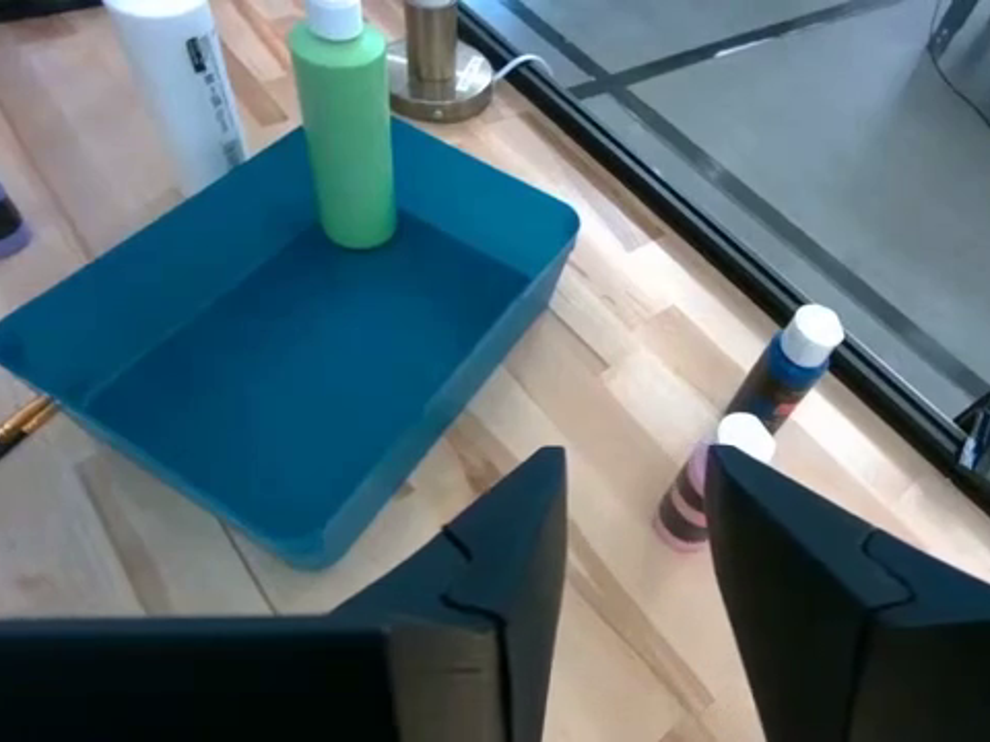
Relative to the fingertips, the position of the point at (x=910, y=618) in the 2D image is lower.
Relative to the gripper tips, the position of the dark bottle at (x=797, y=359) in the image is higher.
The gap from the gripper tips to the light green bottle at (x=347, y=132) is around 34.3 centimeters.
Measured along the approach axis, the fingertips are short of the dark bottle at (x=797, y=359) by 24.0 centimeters.
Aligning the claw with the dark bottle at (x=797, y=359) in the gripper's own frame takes 10.1 centimeters right and 6.7 centimeters down.
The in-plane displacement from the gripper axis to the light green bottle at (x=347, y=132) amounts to 14.7 centimeters left and 4.6 centimeters up.
